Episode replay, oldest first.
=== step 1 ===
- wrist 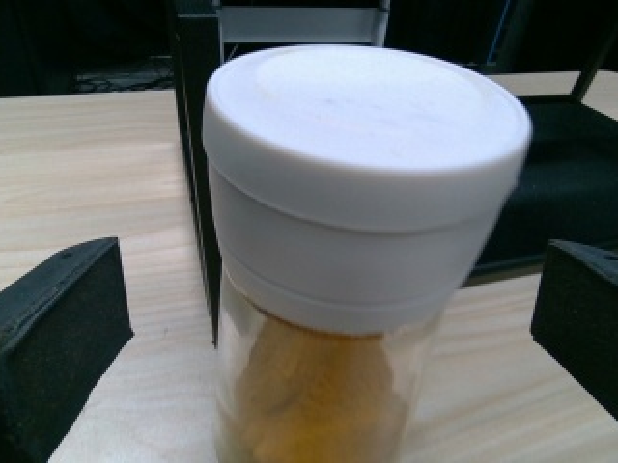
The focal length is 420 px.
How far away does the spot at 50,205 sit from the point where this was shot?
263 mm
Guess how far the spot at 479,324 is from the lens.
227 mm
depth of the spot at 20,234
239 mm
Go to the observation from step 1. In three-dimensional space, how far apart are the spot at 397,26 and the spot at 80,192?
2310 mm
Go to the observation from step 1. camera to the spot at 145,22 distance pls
1882 mm
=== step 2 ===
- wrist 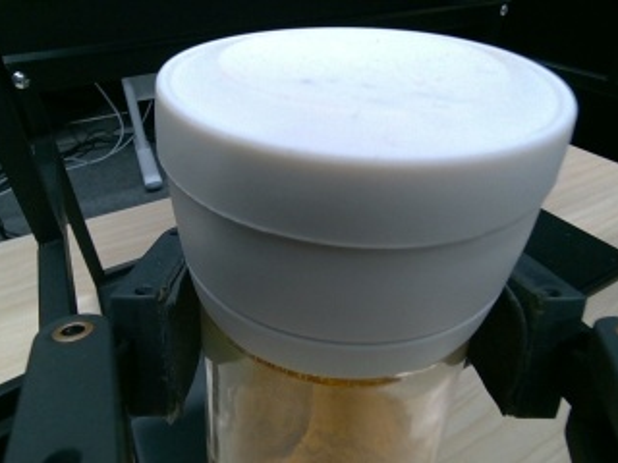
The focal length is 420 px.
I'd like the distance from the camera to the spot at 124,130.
2039 mm
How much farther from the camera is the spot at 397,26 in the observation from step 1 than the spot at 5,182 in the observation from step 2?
554 mm
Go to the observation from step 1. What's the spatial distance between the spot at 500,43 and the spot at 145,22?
1791 mm
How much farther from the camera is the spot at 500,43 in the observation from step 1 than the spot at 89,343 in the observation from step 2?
2170 mm
